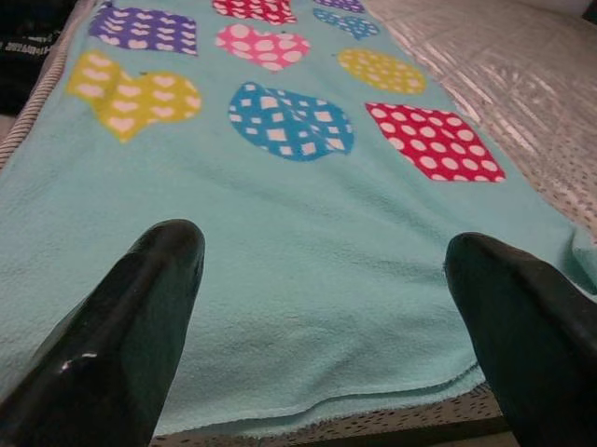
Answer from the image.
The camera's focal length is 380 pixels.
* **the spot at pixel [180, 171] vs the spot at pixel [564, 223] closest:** The spot at pixel [180, 171].
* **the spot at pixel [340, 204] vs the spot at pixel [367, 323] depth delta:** 7.7 centimetres.
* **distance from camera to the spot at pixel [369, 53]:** 59.0 centimetres.
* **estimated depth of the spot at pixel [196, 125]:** 33.8 centimetres.
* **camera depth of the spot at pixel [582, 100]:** 74.4 centimetres.
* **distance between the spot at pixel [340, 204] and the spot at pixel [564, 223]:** 25.6 centimetres.
